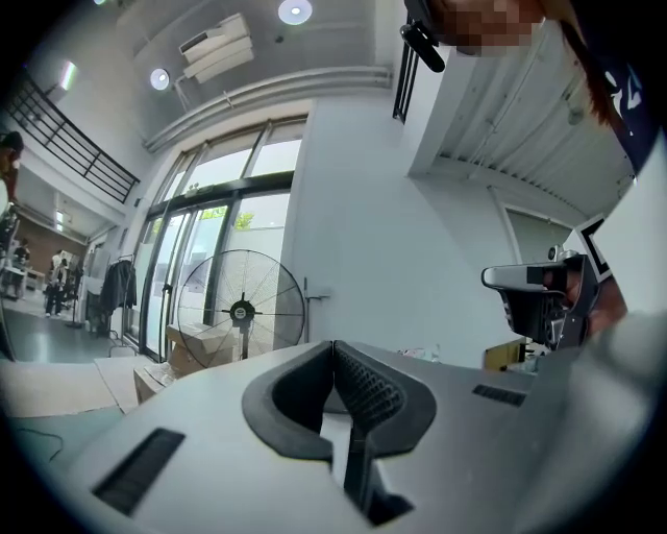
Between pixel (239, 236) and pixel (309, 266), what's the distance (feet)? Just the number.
3.9
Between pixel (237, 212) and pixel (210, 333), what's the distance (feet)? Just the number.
5.2
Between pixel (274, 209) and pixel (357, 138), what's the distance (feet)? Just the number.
4.7
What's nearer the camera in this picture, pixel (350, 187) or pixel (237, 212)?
pixel (350, 187)
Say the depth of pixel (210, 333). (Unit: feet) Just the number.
3.7
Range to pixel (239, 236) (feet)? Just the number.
6.0
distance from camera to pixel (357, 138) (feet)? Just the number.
5.7
